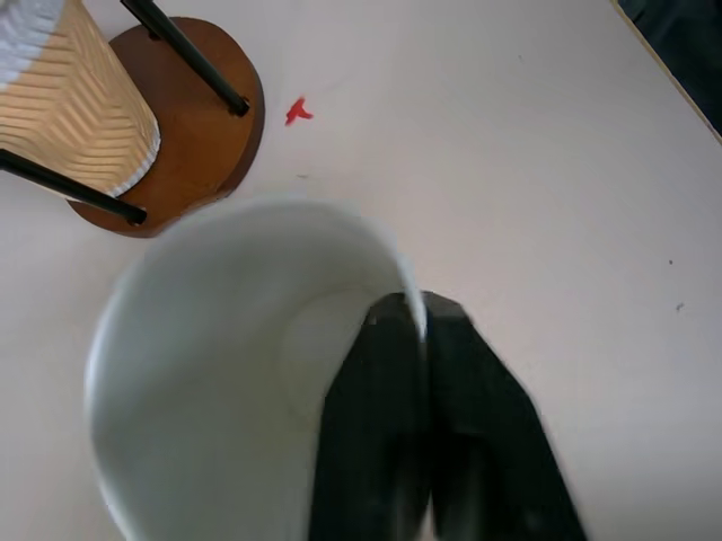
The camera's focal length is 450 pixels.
how far is the spot at pixel x=406, y=97 from the spot at pixel x=694, y=120 in real life
Answer in millimeters. Leave out the unit. 108
Can you estimate how far the spot at pixel x=122, y=349 is from the spot at pixel x=288, y=76 in millimeters? Leave out the unit. 154
Distance from the spot at pixel x=1, y=28 to the spot at pixel x=78, y=94 in millimeters? Leave out the unit. 28
Is the spot at pixel x=231, y=145 more remote from the camera than the spot at pixel x=1, y=28? yes
Which one is more distant from the lens: the spot at pixel x=406, y=97 or the spot at pixel x=78, y=94? spot at pixel x=406, y=97
depth from camera for the spot at pixel x=122, y=349
Answer in millimeters. Leave out the unit. 87
the depth at the spot at pixel x=288, y=76 in millimeters? Leave out the unit. 200
Give the depth of the spot at pixel x=694, y=120 relative to the camera. Answer in millimeters. Leave out the unit. 161
